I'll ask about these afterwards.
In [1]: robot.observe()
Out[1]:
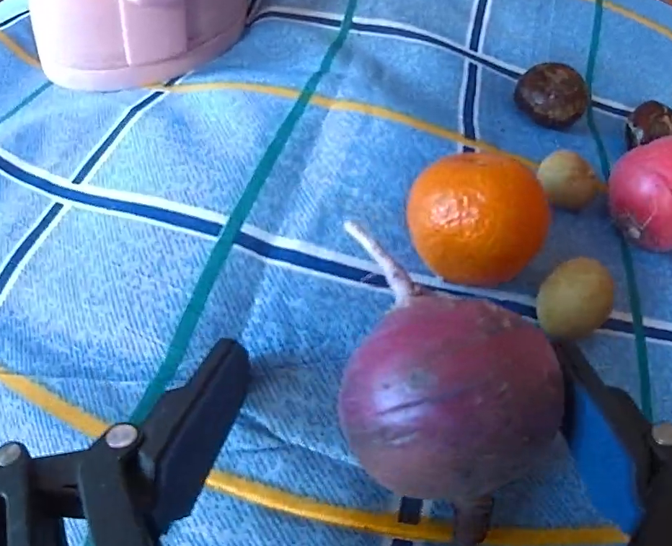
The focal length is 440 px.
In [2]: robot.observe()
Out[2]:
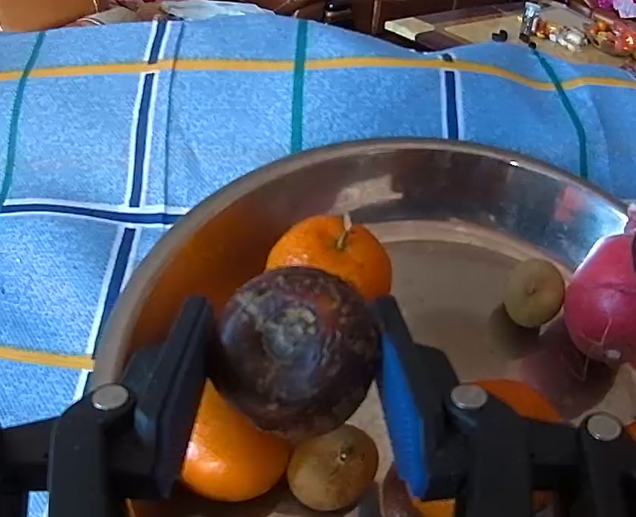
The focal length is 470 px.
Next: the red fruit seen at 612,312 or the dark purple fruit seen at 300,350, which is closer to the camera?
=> The dark purple fruit, by the look of it.
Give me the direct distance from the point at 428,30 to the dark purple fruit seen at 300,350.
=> Just about 1.486 meters.
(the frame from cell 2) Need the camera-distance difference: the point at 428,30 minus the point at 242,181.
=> Close to 1.153 meters.
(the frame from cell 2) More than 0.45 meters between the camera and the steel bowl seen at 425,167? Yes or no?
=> No.
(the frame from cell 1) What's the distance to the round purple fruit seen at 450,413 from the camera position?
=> It's 0.080 meters away.
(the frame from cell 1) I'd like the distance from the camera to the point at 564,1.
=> I'd estimate 0.219 meters.
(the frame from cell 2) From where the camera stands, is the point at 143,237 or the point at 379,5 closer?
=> The point at 143,237, by the look of it.
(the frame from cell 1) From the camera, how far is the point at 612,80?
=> Depth: 0.223 meters.
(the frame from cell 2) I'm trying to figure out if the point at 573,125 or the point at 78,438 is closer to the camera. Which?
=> Closer: the point at 78,438
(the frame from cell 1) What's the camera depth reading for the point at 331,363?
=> Roughly 0.129 meters from the viewpoint.
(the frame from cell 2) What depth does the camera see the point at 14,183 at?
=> Maybe 0.207 meters.
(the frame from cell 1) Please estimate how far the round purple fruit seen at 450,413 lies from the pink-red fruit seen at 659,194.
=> That's roughly 0.130 meters.
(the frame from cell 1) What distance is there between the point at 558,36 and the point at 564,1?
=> They're about 0.030 meters apart.
